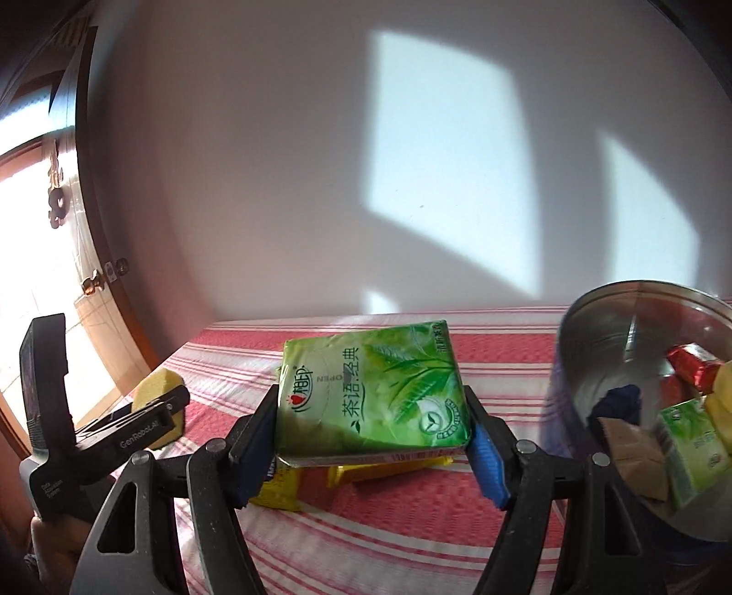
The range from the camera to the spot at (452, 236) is 32.9 cm.
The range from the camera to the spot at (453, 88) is 23.4 cm.
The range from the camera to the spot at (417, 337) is 10.8 cm.
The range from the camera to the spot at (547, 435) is 14.5 cm.
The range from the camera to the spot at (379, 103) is 27.2 cm.
